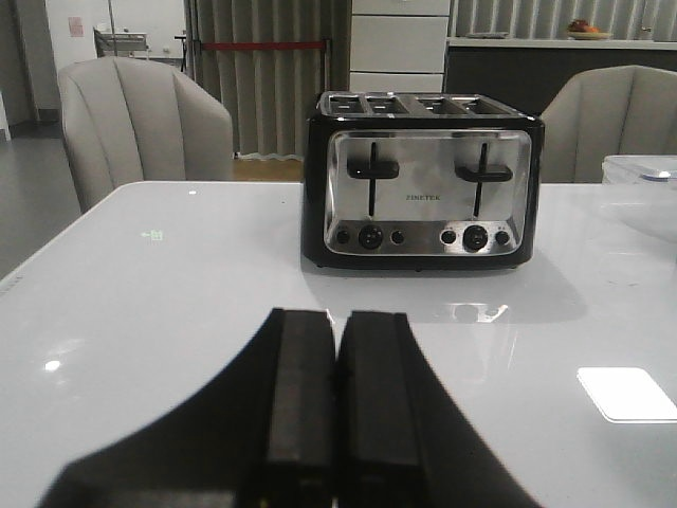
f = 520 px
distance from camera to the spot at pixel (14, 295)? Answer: about 530 millimetres
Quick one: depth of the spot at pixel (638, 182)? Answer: about 734 millimetres
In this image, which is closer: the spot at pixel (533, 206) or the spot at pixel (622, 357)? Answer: the spot at pixel (622, 357)
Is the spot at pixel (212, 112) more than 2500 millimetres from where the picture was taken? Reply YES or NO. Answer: NO
